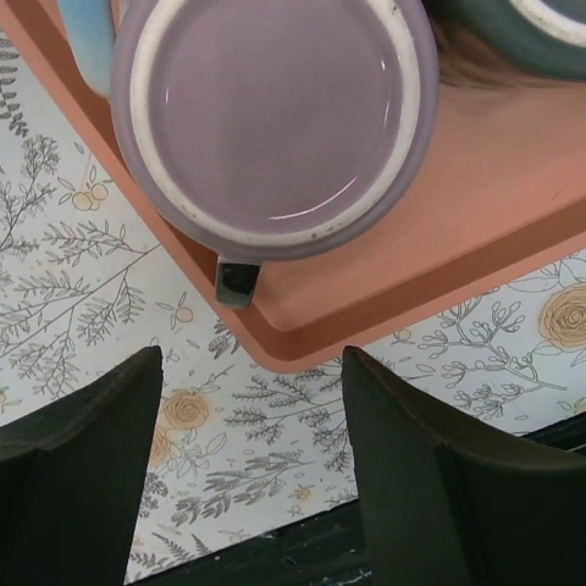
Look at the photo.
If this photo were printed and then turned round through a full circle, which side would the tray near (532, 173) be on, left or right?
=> Right.
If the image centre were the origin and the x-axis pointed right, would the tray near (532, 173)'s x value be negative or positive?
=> Positive.
